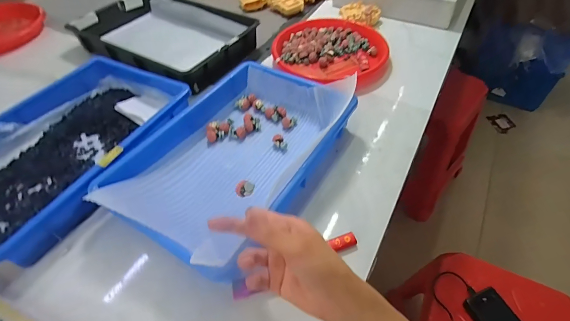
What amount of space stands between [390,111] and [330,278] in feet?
1.394

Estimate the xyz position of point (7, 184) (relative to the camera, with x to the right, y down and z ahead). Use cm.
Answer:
(-43.5, 3.7, 51.5)

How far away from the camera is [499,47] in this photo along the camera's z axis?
151.4 cm

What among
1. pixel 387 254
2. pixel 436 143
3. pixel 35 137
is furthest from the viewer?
pixel 387 254

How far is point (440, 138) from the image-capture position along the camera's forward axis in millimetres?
1139

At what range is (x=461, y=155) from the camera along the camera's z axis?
1.233m

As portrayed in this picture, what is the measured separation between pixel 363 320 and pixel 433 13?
78.1 cm

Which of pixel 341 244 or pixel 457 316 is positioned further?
pixel 457 316

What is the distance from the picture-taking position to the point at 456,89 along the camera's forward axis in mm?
1079

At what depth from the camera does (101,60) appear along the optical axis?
0.655m

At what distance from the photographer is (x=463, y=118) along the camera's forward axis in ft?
3.623

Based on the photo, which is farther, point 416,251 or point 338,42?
point 416,251

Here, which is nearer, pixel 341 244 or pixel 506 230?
pixel 341 244

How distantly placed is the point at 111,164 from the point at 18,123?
9.47 inches

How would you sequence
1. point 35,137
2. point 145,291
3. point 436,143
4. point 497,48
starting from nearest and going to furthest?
1. point 145,291
2. point 35,137
3. point 436,143
4. point 497,48

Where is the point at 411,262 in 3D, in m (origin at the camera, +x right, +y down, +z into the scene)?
(0.518, 0.417, 1.254)

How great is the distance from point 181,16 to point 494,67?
1.563 meters

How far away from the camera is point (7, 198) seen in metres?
0.499

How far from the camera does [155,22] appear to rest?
83.7 cm

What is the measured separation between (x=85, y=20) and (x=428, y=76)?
2.687 feet

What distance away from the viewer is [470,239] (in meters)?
1.253

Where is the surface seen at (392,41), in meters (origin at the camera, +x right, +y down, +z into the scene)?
(0.274, -0.302, 0.793)

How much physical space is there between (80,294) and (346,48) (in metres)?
0.673
